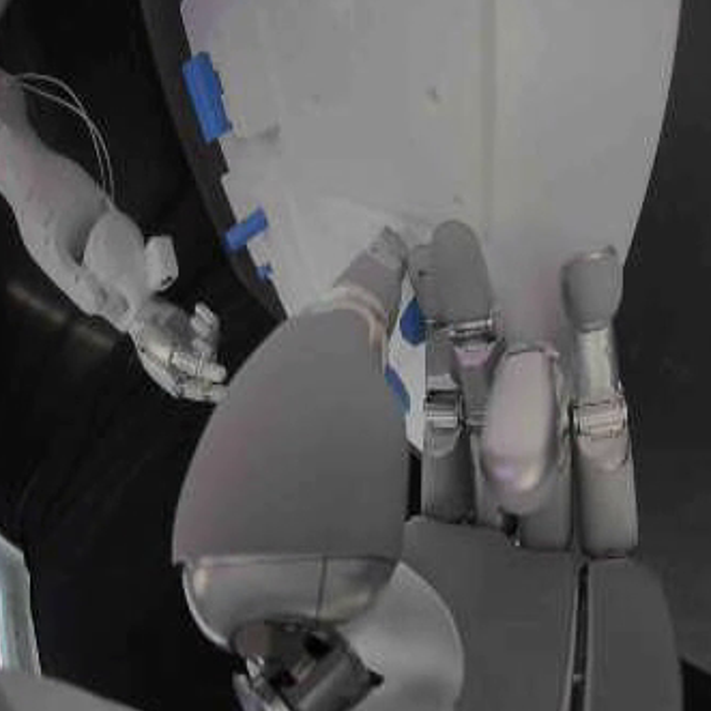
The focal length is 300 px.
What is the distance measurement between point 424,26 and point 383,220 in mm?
77

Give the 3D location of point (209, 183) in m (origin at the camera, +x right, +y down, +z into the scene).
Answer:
(-0.287, -0.253, 0.494)

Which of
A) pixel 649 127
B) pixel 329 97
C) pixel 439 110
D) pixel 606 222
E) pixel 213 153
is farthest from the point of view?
pixel 213 153

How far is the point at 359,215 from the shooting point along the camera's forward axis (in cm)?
15.2

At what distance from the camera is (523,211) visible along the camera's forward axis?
0.260 feet

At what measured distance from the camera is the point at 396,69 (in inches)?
3.24

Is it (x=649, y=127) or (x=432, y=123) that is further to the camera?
(x=432, y=123)

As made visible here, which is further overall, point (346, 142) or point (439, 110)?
point (346, 142)

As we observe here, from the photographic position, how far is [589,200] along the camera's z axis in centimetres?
5.9

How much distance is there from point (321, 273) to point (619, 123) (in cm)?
21.8

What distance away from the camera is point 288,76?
128 mm

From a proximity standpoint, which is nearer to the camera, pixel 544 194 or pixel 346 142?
pixel 544 194

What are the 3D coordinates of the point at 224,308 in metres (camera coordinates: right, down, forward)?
(-0.580, -0.161, 1.235)

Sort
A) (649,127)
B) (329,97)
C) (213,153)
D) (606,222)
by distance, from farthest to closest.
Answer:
(213,153)
(329,97)
(606,222)
(649,127)

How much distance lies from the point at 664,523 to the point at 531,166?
174mm

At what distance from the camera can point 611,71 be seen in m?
0.037

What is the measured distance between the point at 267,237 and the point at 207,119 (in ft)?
0.380

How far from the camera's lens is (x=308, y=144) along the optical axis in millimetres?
154

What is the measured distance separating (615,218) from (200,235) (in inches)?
50.77

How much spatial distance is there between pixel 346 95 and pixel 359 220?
0.056 meters

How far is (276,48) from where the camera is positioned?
12.3 cm

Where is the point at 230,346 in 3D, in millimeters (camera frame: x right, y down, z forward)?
(-489, -26, 1109)

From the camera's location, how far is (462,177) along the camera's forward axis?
88 millimetres
